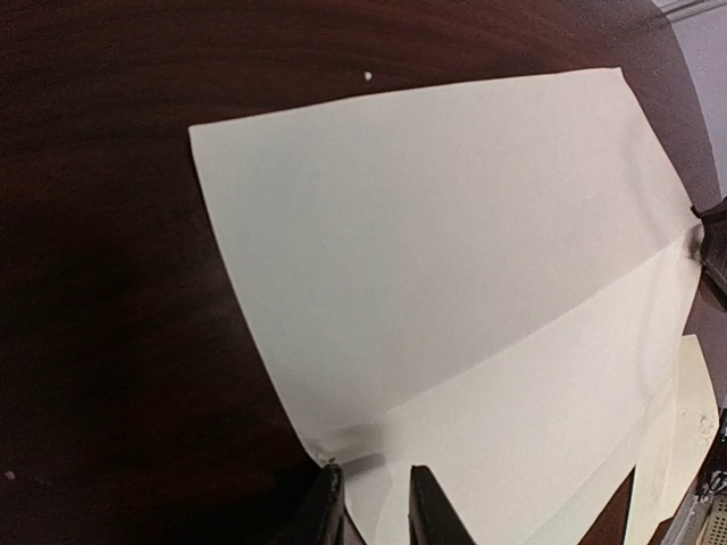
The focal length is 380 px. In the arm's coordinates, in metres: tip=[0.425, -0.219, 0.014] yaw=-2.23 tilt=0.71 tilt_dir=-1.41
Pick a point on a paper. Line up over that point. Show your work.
Paper: at (462, 273)
Where the gripper would land: (365, 473)
Offset right in the image ≈ 0.034 m
Offset up in the image ≈ 0.058 m
Image right, in the arm's axes = (cos(yaw), sin(yaw)) = (cos(-2.23), sin(-2.23)) = (-0.612, -0.790)
Image up, in the arm's axes = (-sin(yaw), cos(yaw)) = (0.790, -0.612)
Move = offset right × image right + offset up × image up = 0.034 × (-0.612, -0.790) + 0.058 × (0.790, -0.612) = (0.025, -0.062) m
Target = tip + move = (0.425, -0.219) + (0.025, -0.062) = (0.450, -0.281) m
Distance to move = √(0.025² + (-0.062)²) = 0.067 m
Lined up already (within 0.02 m)? 0.067 ≥ 0.02, so no
